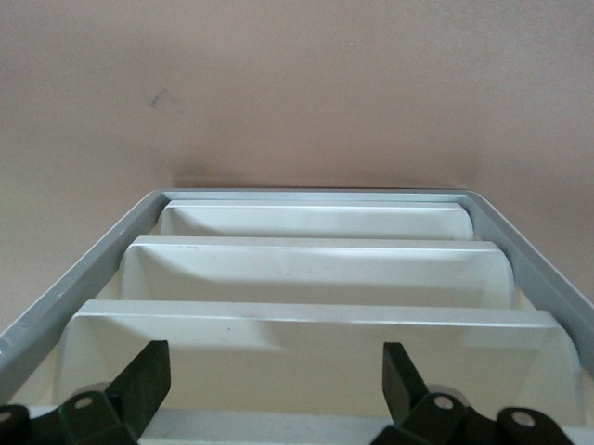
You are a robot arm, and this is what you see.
How do pixel (217, 263) and pixel (25, 112) compare, which is closer to the camera? Answer in a sentence. Answer: Pixel (217, 263) is closer.
